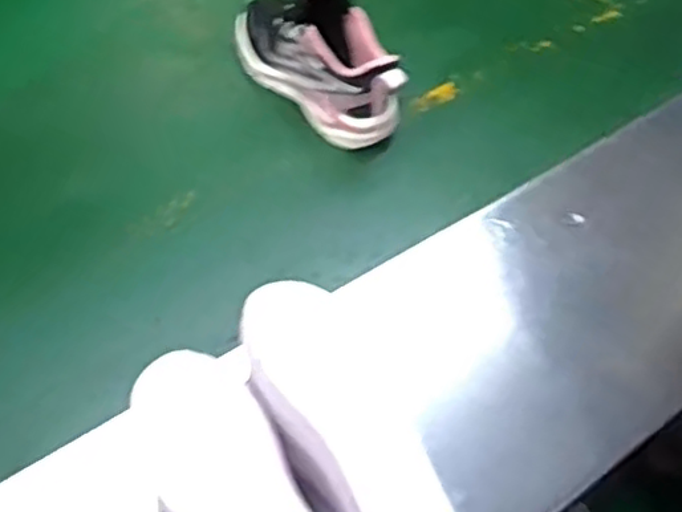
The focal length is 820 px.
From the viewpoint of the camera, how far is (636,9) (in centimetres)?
101.4

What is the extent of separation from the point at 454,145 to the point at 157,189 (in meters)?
0.310

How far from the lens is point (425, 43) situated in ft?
3.095

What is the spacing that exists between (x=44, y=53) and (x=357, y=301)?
49.3 centimetres

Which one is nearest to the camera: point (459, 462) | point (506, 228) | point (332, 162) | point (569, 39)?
point (459, 462)

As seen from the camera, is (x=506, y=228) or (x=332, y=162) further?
(x=332, y=162)

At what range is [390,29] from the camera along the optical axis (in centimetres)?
95.0

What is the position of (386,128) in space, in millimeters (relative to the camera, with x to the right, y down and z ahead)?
(46, -133, 824)

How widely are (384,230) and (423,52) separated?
10.54 inches

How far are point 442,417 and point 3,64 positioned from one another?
620mm

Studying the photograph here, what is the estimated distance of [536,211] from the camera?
761 millimetres

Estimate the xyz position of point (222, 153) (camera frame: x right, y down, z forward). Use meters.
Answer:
(-0.122, -0.107, 0.823)

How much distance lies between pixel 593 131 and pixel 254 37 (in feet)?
1.234

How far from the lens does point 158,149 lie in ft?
2.697

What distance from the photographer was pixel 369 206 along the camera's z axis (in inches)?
31.36

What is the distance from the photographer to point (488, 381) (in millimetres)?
661

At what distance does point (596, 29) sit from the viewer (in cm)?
97.4

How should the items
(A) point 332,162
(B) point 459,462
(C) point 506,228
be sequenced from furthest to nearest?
(A) point 332,162 > (C) point 506,228 > (B) point 459,462

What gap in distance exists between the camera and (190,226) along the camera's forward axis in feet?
2.460

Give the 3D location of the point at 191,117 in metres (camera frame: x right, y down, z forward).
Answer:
(-0.160, -0.150, 0.855)

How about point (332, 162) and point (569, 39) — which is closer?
point (332, 162)

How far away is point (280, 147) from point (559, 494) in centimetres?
42.2
